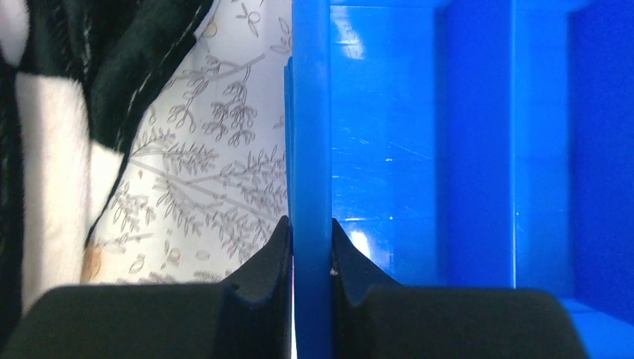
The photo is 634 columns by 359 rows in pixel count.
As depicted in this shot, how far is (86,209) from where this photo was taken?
169 mm

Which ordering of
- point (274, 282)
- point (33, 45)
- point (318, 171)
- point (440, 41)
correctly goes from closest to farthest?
1. point (274, 282)
2. point (318, 171)
3. point (33, 45)
4. point (440, 41)

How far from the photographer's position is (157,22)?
168mm

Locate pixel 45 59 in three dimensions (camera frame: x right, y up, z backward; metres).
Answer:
(-0.132, 0.060, -0.154)

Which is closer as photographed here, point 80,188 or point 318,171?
point 318,171

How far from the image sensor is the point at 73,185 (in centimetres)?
16.2

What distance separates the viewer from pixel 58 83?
0.512 feet

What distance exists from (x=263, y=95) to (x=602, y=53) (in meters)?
0.19

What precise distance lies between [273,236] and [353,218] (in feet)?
0.26

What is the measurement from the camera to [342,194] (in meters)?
0.19

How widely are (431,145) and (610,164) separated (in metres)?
0.10

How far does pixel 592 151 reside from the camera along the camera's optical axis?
7.28 inches

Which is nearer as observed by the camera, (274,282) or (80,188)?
(274,282)

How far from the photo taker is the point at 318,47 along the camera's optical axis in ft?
0.35

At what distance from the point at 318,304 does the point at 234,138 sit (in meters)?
0.12

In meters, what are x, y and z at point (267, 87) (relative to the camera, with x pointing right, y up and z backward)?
(-0.030, 0.056, -0.190)

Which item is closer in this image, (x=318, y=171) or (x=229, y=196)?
(x=318, y=171)

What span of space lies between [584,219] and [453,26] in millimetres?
138

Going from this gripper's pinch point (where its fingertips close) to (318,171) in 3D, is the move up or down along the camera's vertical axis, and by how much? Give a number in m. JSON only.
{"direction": "up", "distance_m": 0.023}

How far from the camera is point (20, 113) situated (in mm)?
148

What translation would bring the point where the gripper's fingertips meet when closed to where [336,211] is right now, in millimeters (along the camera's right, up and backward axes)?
(12, 2, -37)

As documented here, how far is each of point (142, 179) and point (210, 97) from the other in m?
0.06

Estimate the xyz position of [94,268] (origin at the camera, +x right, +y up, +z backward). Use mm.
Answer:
(-132, -50, -187)

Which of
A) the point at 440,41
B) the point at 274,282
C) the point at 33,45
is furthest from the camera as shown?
the point at 440,41

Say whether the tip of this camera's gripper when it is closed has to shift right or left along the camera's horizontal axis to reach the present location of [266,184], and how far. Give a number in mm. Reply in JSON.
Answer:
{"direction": "left", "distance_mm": 29}

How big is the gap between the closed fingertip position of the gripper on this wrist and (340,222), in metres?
0.04

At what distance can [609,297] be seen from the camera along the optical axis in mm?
179
